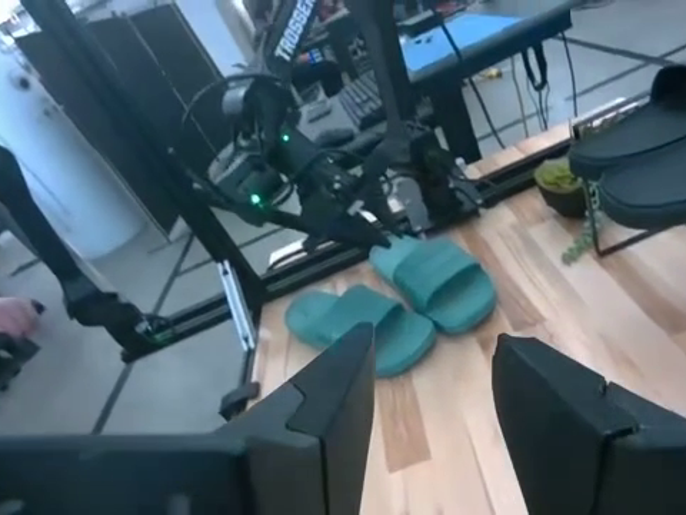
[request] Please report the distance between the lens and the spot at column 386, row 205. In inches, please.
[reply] Roughly 24.3 inches.
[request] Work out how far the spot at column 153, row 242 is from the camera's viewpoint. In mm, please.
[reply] That's 4278 millimetres.
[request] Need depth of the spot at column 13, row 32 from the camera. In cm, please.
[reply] Roughly 376.7 centimetres from the viewpoint.
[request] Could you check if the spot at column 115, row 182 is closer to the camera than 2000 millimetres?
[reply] no
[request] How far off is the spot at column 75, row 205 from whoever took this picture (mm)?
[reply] Maybe 4123 millimetres.
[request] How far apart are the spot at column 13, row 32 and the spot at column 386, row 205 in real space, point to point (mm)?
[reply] About 4356 millimetres, straight-line.
